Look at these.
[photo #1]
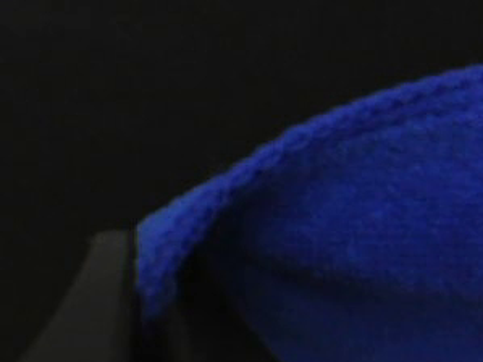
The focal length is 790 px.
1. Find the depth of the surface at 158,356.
Approximately 9.6cm
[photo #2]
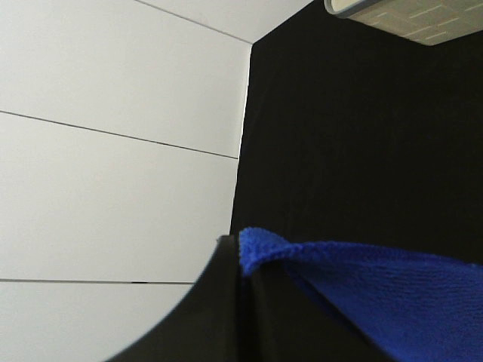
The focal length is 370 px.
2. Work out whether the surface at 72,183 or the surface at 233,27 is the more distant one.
The surface at 233,27
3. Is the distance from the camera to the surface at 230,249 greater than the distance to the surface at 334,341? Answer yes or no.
Yes
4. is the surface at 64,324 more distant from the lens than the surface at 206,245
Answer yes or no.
No
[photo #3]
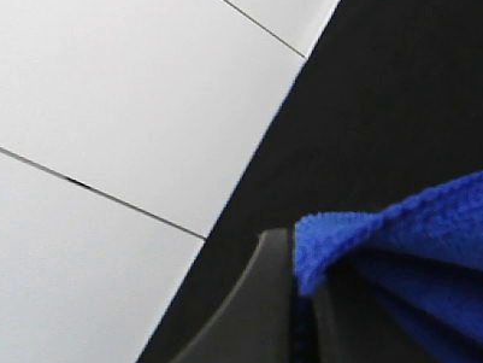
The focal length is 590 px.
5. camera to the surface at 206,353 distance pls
Approximately 7.8cm
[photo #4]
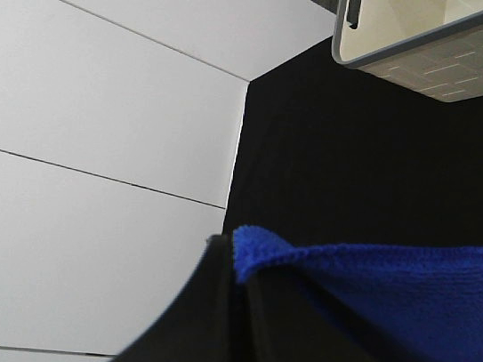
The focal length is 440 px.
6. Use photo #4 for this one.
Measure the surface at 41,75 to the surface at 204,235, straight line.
Approximately 44.8cm
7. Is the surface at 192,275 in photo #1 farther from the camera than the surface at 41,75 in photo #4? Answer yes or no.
No
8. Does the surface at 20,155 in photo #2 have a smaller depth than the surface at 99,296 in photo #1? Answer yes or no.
No
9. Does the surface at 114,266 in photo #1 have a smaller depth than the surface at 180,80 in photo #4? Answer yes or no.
Yes
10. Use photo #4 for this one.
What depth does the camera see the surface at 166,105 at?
Approximately 93.0cm
